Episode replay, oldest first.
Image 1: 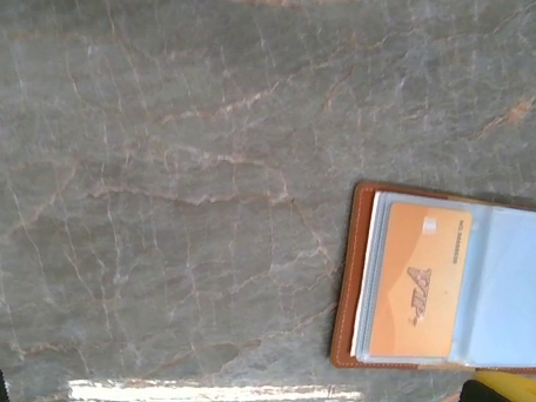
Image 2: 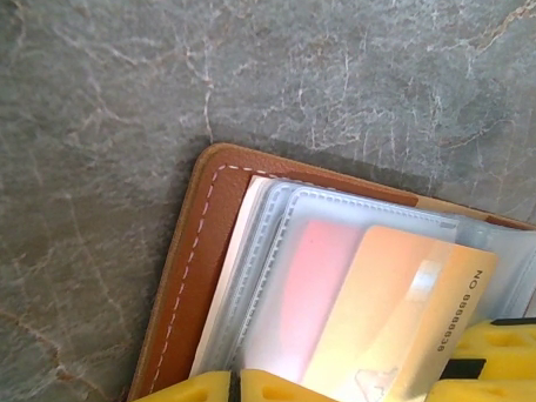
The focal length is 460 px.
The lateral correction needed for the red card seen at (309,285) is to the right.
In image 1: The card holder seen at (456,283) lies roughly 21.7cm from the fingertips.
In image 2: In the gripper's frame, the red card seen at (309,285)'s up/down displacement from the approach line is 2.0cm up.
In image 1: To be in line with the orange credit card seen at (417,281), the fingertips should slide 10.4cm to the right.
